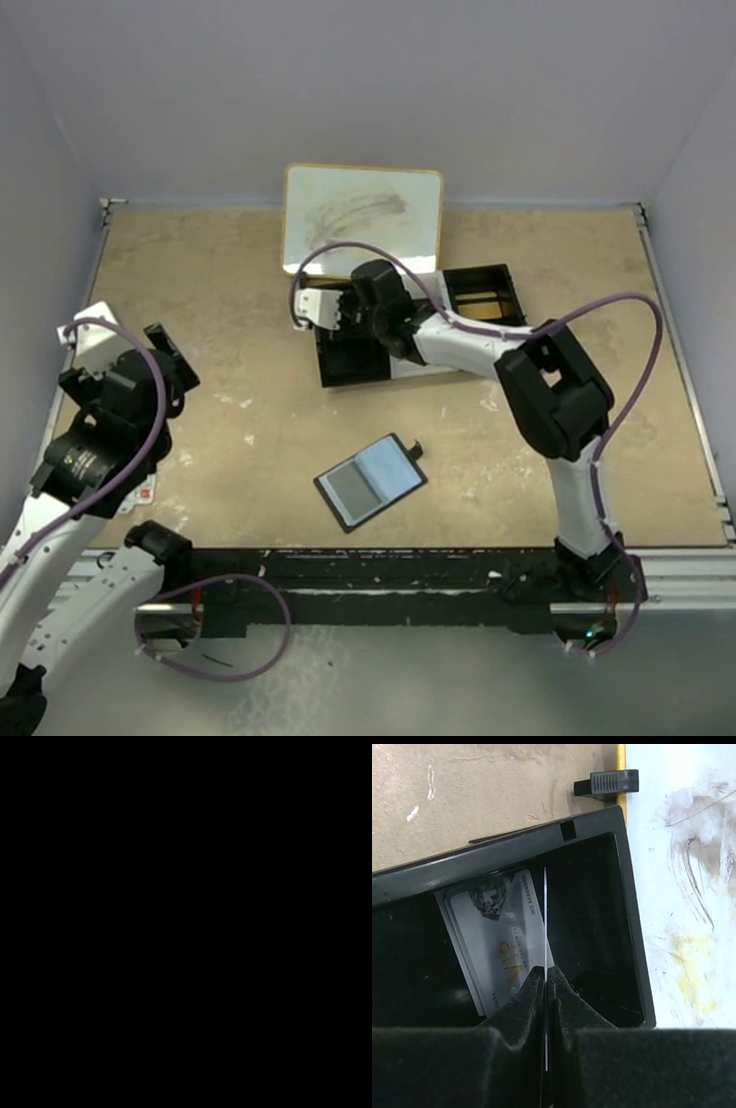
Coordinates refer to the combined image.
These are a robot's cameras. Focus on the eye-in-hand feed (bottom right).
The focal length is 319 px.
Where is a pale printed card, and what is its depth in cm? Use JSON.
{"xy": [495, 943], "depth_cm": 18.7}
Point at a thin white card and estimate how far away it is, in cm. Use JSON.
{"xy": [547, 902], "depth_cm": 20.1}
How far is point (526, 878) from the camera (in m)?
0.20
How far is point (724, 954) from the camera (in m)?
0.24
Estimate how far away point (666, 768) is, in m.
0.20
